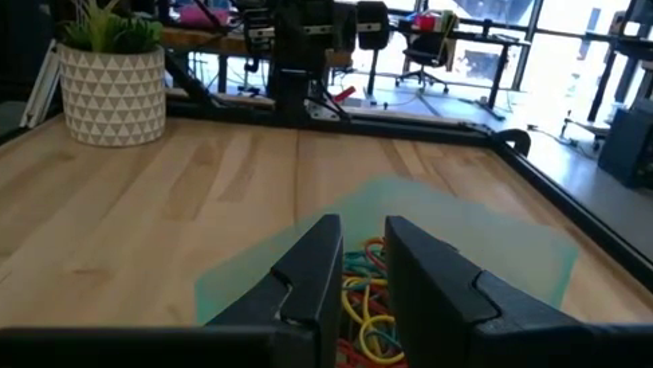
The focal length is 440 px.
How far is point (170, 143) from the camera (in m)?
0.624
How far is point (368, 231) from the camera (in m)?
0.422
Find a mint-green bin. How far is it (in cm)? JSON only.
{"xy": [528, 253], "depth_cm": 39.9}
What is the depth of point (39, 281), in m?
0.331
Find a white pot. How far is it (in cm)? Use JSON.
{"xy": [114, 101], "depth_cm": 55.8}
